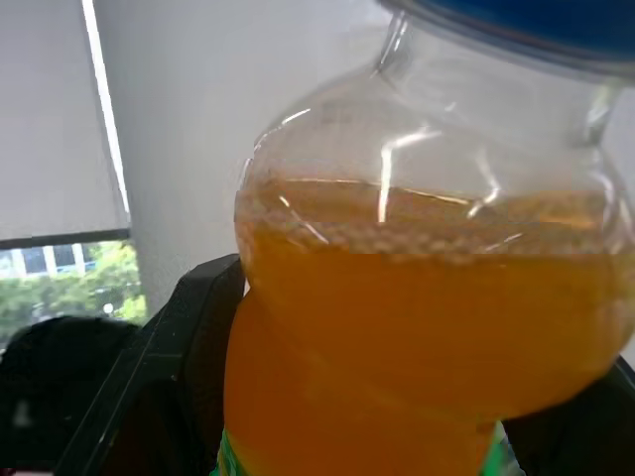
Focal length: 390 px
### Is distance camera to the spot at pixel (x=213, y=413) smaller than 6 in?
Yes

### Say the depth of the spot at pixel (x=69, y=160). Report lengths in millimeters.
That's 980 mm.

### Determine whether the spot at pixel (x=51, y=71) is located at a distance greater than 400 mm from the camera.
Yes

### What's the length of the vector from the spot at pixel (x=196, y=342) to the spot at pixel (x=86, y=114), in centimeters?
My estimate is 113.5 cm.

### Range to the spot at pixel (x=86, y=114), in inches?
The spot at pixel (x=86, y=114) sits about 38.9 in away.

